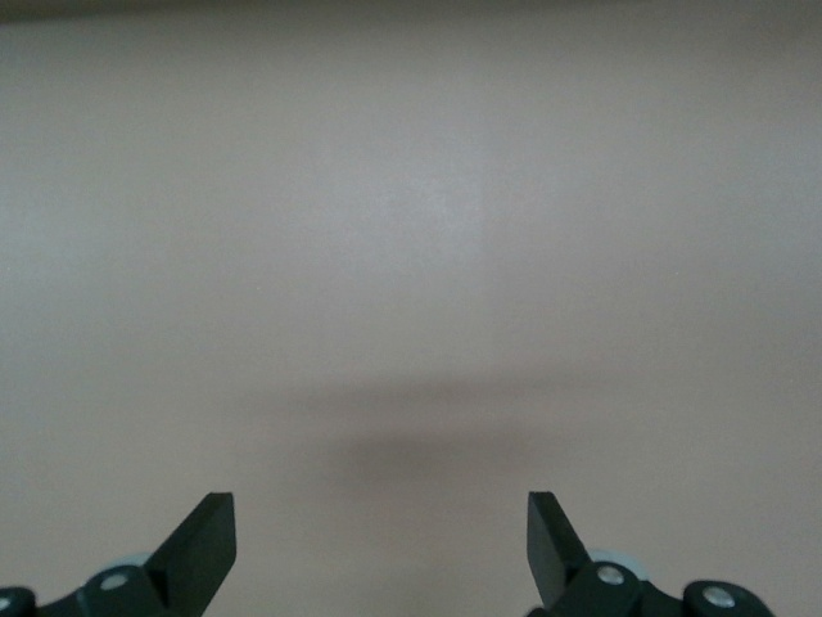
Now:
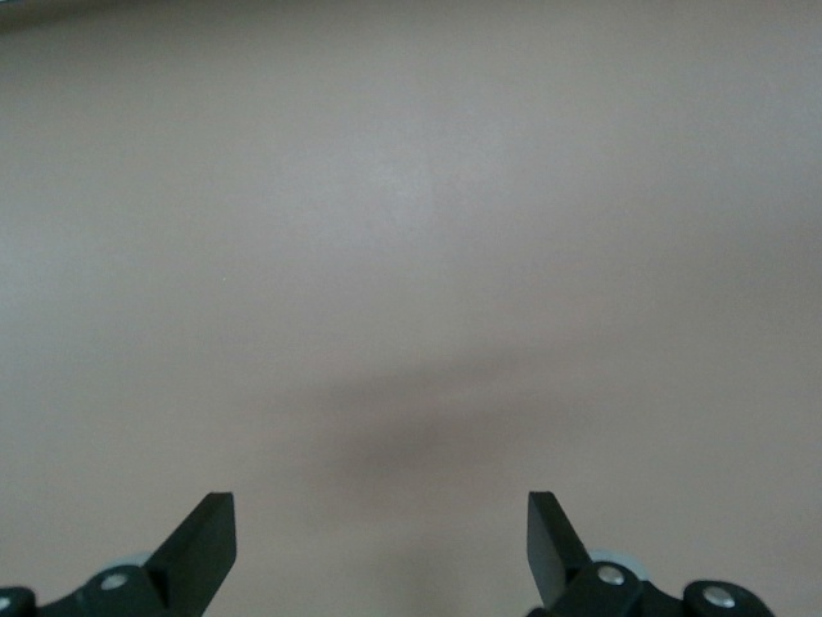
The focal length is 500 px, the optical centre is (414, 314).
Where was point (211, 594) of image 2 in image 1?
on the gripper
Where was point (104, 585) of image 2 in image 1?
on the gripper
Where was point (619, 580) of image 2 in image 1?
on the gripper
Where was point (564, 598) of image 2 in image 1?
on the gripper
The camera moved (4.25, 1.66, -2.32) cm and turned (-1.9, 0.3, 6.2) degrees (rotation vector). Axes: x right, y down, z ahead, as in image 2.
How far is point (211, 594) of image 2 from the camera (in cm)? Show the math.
In image 1: it moves with the camera, so can't triangulate
Estimated depth ~ 13.3 cm
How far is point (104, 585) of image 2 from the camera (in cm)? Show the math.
In image 1: it moves with the camera, so can't triangulate
Estimated depth ~ 10.3 cm
